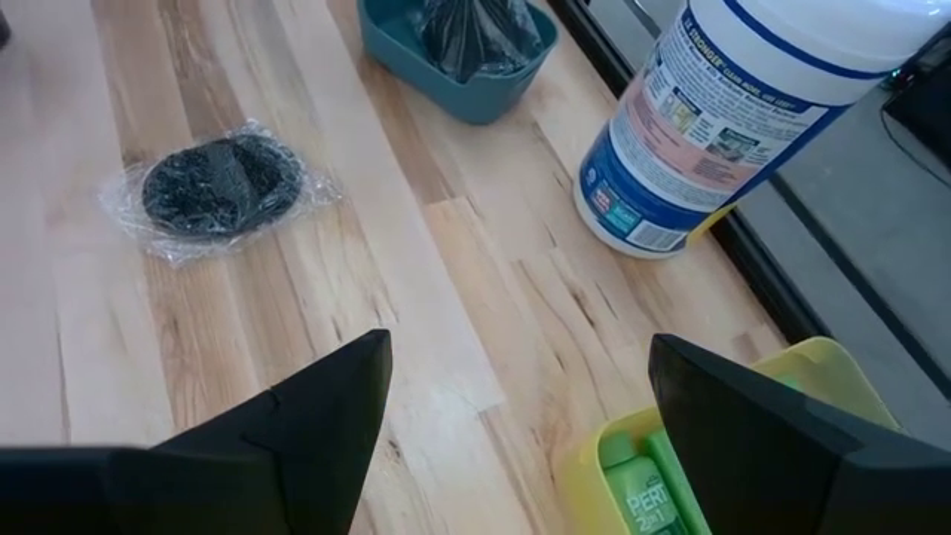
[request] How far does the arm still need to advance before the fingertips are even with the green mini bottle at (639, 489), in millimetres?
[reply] 115 mm from the fingertips.
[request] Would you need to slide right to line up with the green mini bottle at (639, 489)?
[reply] yes
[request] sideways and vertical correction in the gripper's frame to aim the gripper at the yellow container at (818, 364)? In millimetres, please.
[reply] To line the gripper up with the yellow container at (818, 364) in its own frame, it should move 199 mm to the right and 101 mm down.
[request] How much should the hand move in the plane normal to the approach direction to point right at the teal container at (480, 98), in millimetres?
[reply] The sideways and vertical offset from the gripper's axis to the teal container at (480, 98) is 7 mm to the left and 49 mm up.
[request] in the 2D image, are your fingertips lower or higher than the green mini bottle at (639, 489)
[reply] The fingertips are higher in the 2D image.
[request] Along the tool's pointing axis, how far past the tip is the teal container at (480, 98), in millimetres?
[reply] 295 mm ahead.
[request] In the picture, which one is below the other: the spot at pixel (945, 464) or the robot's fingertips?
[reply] In the picture, the spot at pixel (945, 464) is below the robot's fingertips.
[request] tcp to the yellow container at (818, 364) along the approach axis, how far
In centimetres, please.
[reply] Something like 15.9 cm.
